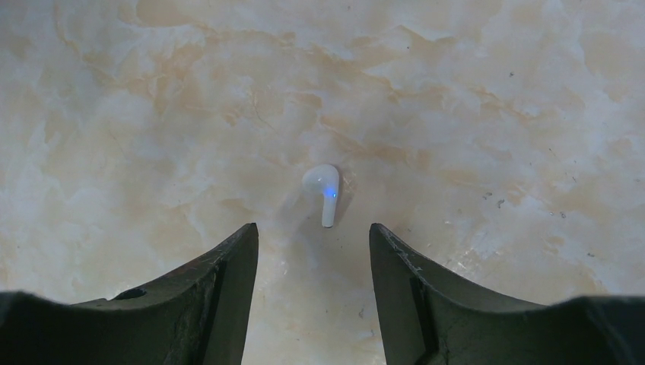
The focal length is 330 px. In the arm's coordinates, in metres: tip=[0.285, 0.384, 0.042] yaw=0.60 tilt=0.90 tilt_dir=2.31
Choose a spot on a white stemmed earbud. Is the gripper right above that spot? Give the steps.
White stemmed earbud: pixel (321, 180)
Going straight down, the gripper lands at: (322, 224)
Gap right in the image: about -0.001 m
Gap up in the image: about 0.024 m
Image right, in the arm's axes = (cos(yaw), sin(yaw)) = (cos(0.60), sin(0.60)) = (0.825, 0.565)
Image up, in the arm's axes = (-sin(yaw), cos(yaw)) = (-0.565, 0.825)
Move = gap right * image right + gap up * image up = -0.001 * (0.825, 0.565) + 0.024 * (-0.565, 0.825) = (-0.014, 0.019) m
New position = tip + move = (0.285, 0.384) + (-0.014, 0.019) = (0.271, 0.403) m
Length of the move = sqrt((-0.014)^2 + 0.019^2) = 0.024 m
Lined up (within 0.02 m)? 0.024 >= 0.02, so no
